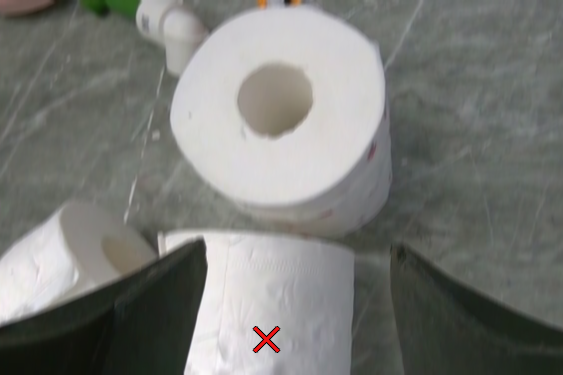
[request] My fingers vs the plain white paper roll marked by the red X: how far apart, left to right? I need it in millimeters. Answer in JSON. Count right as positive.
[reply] {"right_mm": -15}
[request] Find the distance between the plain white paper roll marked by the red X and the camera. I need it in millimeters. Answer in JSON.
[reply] {"estimate_mm": 197}
